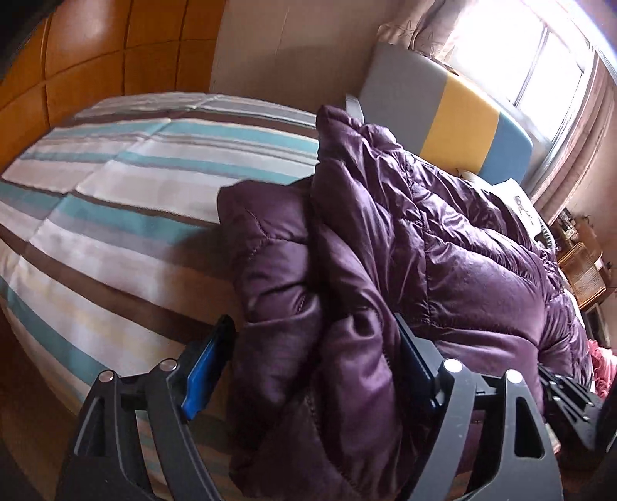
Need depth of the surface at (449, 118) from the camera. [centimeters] 85.7 cm.
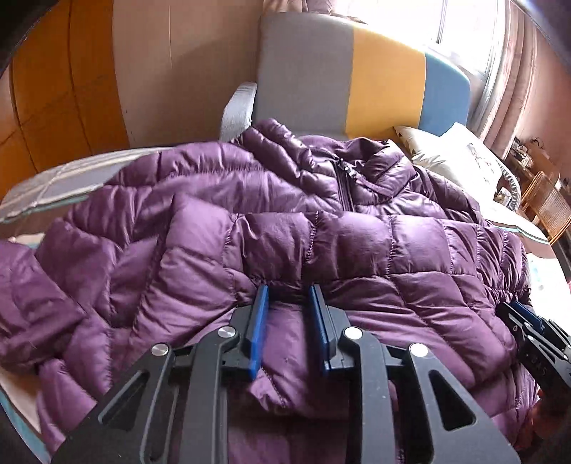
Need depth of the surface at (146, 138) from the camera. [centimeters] 114.7 cm.
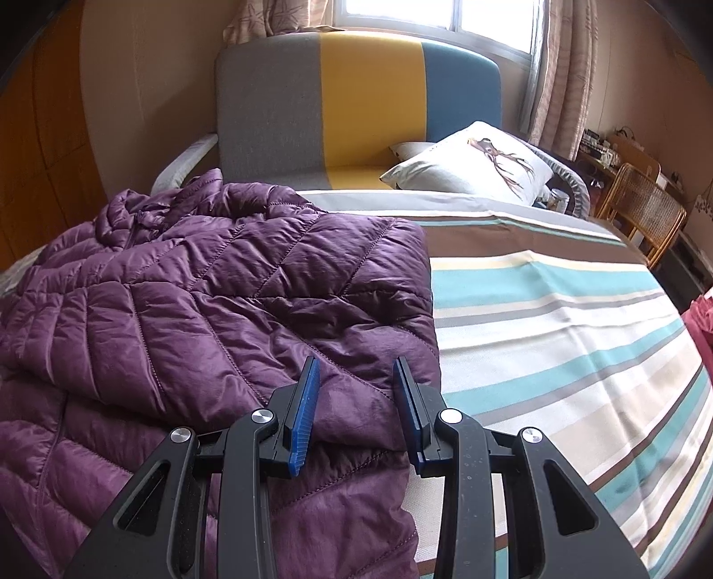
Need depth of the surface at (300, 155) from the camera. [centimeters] 85.5 cm.
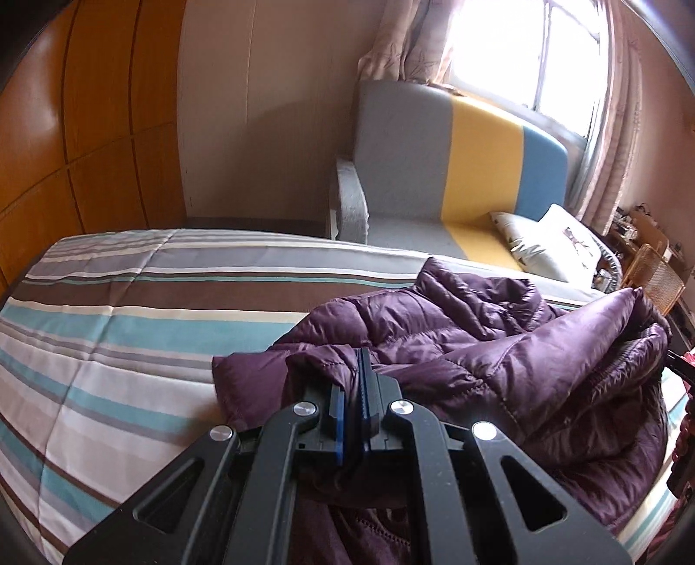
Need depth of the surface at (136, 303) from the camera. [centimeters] 25.5 cm.
